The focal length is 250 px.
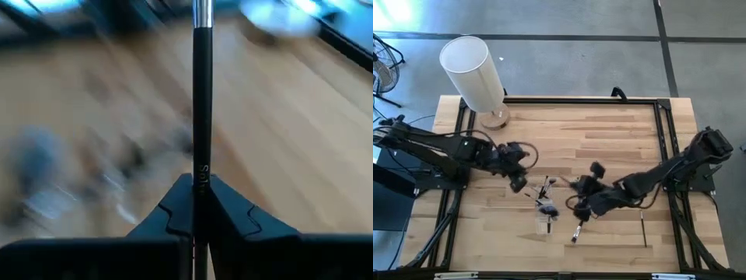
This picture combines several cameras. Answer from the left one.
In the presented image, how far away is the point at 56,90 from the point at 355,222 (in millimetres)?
423

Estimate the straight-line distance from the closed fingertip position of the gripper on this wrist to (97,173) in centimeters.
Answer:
21.2

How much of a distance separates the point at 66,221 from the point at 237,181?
0.629ft

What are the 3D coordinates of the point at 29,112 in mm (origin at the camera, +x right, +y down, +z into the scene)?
(-218, -37, 338)

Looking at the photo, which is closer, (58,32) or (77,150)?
(77,150)

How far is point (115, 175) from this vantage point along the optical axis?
29.0 centimetres

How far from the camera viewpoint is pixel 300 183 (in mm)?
303

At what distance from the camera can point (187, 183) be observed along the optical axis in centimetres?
9.3

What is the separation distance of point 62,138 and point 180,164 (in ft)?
0.506

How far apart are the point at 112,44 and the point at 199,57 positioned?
425 mm

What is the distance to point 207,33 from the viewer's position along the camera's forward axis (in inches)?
3.09

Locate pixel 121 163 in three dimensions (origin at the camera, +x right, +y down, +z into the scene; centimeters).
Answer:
(-7.8, 2.9, 30.0)

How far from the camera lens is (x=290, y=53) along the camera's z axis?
0.473m

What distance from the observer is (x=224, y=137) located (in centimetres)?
33.8

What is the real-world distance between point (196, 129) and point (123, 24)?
1.522 ft

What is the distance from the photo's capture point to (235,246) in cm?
6.3

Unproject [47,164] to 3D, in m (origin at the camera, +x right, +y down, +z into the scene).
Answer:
(-0.165, 0.029, 0.292)

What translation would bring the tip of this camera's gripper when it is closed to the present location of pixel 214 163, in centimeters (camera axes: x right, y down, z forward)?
(2.7, 1.0, 20.1)

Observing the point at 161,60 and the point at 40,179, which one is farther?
the point at 161,60

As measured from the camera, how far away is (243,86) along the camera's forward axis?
0.405 m

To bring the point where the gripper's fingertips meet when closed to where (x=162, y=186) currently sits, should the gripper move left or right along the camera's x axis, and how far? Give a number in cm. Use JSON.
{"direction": "left", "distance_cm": 3.4}

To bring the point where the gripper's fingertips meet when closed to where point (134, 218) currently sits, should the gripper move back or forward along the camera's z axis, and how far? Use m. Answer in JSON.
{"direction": "forward", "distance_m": 0.151}

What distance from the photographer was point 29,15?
1.379ft

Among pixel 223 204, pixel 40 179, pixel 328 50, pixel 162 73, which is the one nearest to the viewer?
pixel 223 204

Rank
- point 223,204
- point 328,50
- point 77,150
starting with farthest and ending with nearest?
point 328,50, point 77,150, point 223,204

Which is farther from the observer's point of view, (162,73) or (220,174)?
(162,73)
